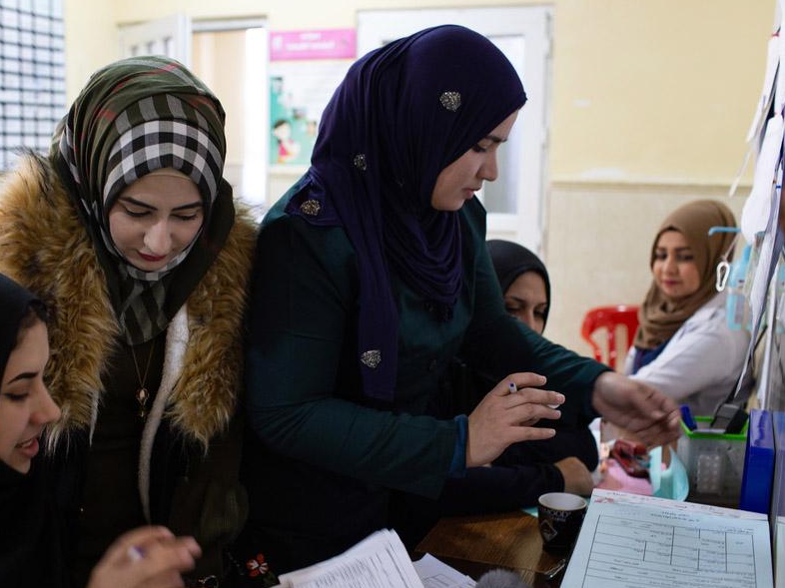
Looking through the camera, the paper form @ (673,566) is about 5.3 ft away.
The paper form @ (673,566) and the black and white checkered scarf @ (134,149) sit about 2.9 ft from each other.
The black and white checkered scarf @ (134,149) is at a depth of 6.2 ft.
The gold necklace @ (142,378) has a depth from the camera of 6.4 ft.
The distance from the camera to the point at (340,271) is 6.2 ft.
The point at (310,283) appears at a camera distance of 6.1 ft.
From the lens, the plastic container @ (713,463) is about 6.9 ft away.
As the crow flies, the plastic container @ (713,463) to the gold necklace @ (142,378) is 2.9 ft.
